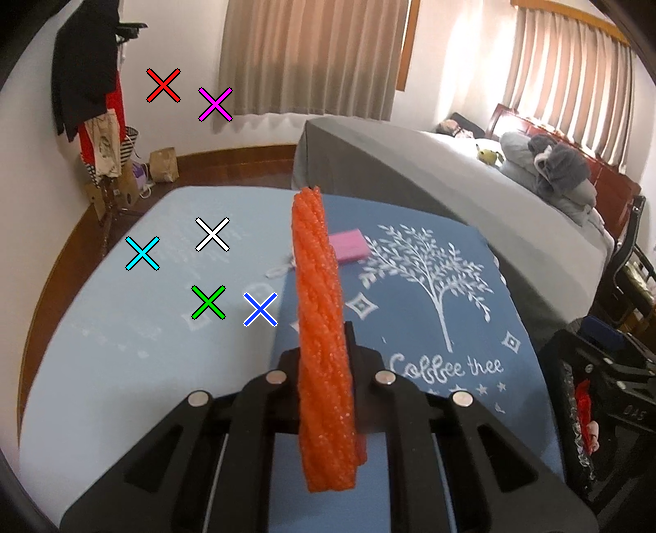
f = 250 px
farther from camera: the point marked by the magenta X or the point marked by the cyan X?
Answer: the point marked by the magenta X
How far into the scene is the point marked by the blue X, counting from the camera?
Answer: 23.5cm
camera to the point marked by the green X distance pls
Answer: 23.1cm
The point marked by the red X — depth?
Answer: 114.5cm
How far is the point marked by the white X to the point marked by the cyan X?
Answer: 10.6cm
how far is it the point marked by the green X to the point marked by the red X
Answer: 197.7cm
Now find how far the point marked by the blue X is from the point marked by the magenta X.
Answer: 195.4cm
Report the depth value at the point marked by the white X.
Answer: 31.2cm
